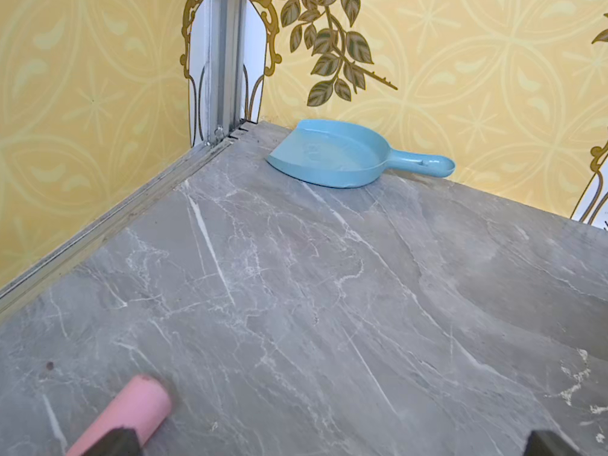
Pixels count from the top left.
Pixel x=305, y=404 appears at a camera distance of 24 cm.
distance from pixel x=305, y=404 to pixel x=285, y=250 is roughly 13 cm
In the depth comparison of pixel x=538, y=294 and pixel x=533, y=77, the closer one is pixel x=538, y=294.
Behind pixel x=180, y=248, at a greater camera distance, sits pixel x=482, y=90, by 13 cm.
